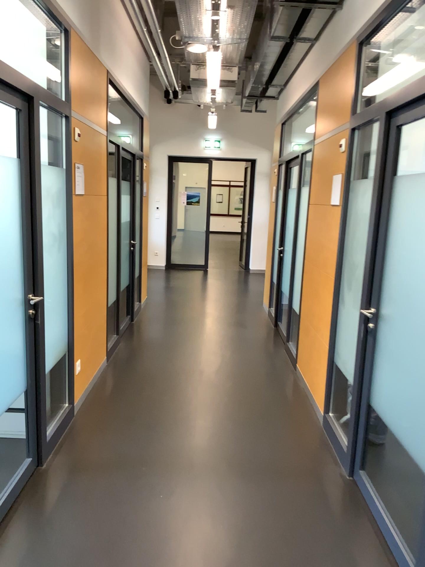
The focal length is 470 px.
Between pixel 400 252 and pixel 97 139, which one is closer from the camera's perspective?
pixel 400 252

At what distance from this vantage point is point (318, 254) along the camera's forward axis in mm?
3660

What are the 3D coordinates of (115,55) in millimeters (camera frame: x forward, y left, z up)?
(4387, 901, 2069)

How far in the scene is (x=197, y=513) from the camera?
2375 mm

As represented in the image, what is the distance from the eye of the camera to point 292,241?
4902mm

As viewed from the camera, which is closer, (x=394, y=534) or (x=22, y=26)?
(x=394, y=534)

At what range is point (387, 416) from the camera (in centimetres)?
234

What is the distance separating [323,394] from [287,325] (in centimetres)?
159

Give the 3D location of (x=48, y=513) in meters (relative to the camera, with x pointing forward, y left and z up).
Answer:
(2.33, 0.81, -1.17)

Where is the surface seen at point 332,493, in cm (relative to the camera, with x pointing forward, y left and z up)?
(257, -66, -118)

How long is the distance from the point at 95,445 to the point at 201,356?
1.82 meters

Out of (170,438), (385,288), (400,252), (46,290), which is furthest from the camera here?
(170,438)

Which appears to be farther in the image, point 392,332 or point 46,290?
point 46,290

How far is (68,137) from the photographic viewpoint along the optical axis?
3211 mm

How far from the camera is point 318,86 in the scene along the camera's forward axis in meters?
3.69

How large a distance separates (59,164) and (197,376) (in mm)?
2129

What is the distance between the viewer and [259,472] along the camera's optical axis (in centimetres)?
276

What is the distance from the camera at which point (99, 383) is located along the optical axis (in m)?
3.91

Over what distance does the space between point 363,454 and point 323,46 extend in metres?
3.10

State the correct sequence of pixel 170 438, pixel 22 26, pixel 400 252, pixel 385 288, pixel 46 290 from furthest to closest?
pixel 22 26
pixel 170 438
pixel 46 290
pixel 385 288
pixel 400 252

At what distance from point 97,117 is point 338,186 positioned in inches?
73.1

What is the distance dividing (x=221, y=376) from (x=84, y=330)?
4.19 ft

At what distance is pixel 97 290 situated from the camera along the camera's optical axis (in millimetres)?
3873
